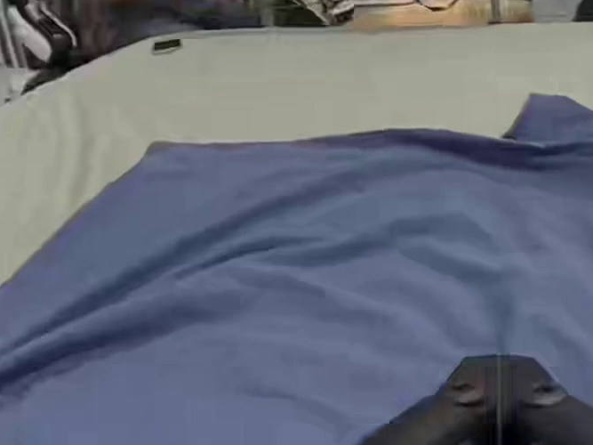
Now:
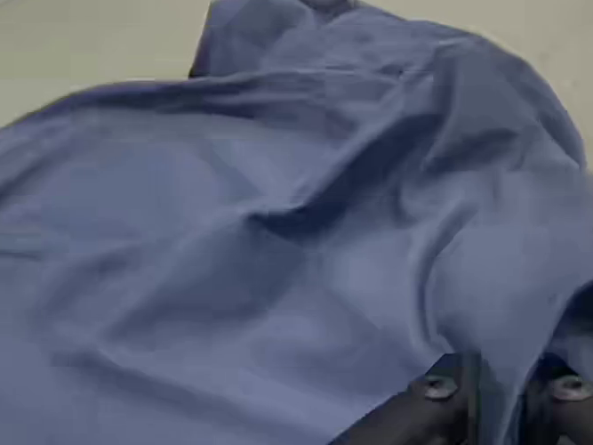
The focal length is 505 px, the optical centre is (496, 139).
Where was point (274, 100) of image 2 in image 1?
out of view
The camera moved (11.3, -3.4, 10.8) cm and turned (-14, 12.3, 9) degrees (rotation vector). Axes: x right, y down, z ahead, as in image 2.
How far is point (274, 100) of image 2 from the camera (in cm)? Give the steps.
In image 1: out of view, so can't triangulate
Depth ≈ 23.8 cm
